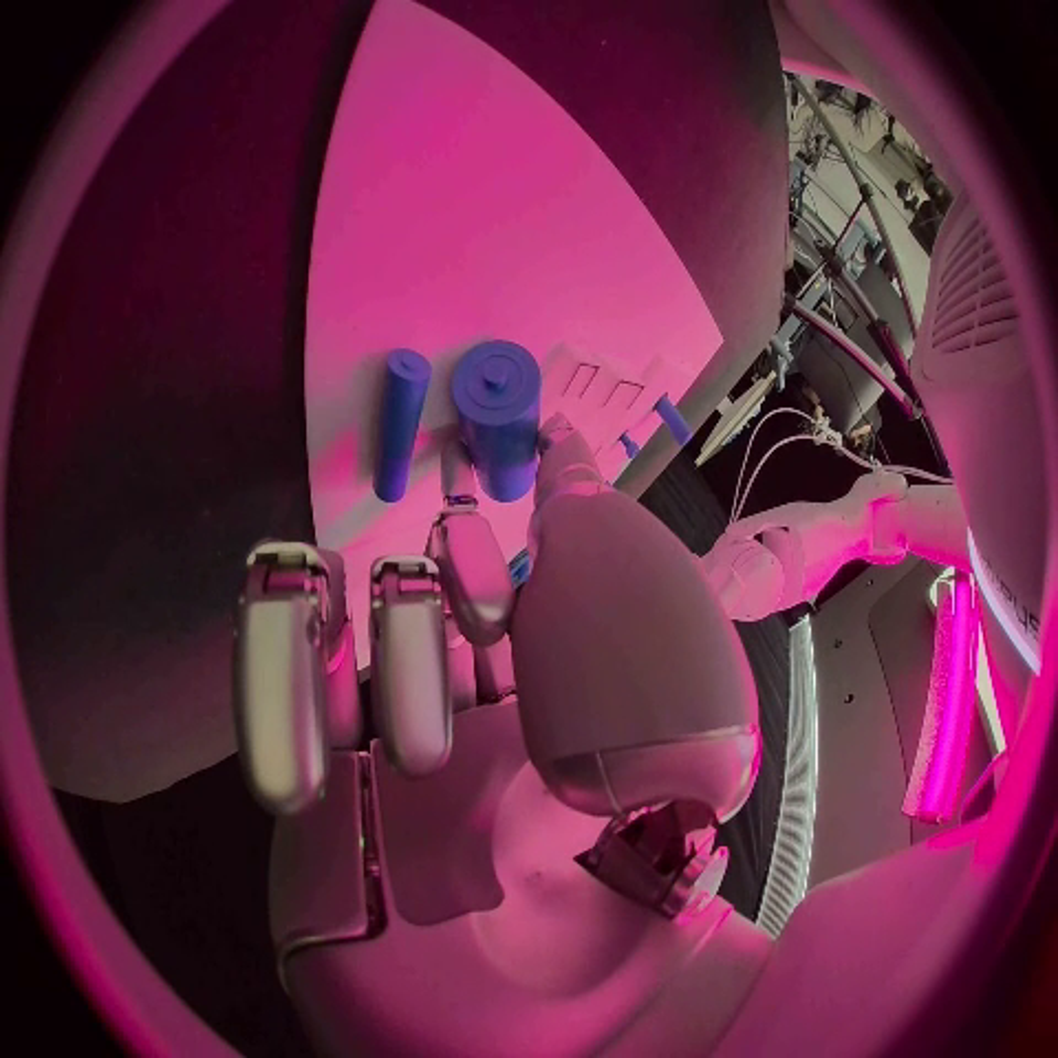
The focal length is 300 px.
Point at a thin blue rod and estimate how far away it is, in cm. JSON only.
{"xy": [397, 422], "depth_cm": 8.8}
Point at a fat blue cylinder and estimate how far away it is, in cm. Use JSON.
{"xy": [501, 408], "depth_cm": 10.1}
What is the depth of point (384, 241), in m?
0.06
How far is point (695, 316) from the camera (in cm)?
19.6
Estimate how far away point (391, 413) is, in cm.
8.6
